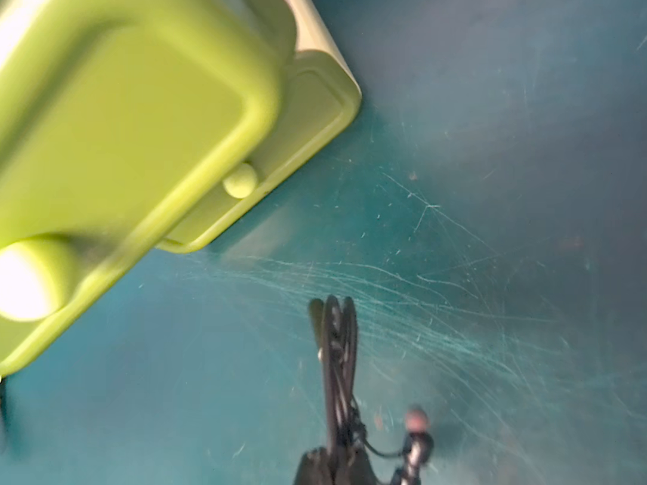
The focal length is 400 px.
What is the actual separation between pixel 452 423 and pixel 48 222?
200mm

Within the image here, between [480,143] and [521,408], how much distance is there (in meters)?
0.138

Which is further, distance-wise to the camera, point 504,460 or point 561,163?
point 561,163

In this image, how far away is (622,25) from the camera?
0.709 feet

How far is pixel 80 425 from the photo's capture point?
1.301 ft

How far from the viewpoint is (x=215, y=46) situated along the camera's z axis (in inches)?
4.09

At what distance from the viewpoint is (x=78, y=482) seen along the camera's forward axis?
374mm

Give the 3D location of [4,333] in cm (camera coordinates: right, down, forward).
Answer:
(-13.1, 3.5, 16.1)

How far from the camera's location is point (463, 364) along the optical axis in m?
0.215

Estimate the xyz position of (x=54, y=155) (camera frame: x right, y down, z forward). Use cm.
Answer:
(-7.4, -2.2, 10.8)

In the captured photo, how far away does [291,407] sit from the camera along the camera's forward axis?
0.266m

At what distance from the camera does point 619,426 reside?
0.174 metres

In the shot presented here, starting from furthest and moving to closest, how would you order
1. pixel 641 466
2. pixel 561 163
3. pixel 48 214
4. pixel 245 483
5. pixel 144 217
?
pixel 245 483
pixel 561 163
pixel 641 466
pixel 144 217
pixel 48 214

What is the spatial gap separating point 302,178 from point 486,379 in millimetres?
186

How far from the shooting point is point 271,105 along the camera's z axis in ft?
0.415

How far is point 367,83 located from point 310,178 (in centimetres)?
7.8

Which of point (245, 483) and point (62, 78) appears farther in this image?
point (245, 483)

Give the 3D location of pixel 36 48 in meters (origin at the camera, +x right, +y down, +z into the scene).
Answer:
(-0.062, -0.039, 0.087)

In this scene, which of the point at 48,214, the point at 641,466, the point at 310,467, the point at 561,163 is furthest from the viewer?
the point at 561,163

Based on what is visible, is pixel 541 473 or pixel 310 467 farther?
pixel 541 473

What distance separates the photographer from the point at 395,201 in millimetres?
264

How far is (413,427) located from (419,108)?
186 millimetres

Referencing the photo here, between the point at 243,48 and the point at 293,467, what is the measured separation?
0.764 feet
